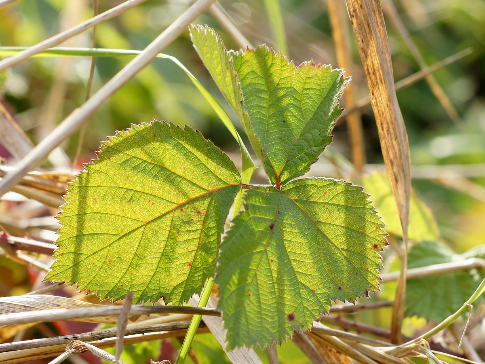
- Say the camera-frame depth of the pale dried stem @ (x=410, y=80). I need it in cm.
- Somewhere near 21.6 cm.
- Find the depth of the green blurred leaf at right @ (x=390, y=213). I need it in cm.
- Estimated at 21.2 cm.
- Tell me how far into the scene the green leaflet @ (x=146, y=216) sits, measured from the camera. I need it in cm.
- Close to 15.0 cm.
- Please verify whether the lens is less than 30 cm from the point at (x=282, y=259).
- yes
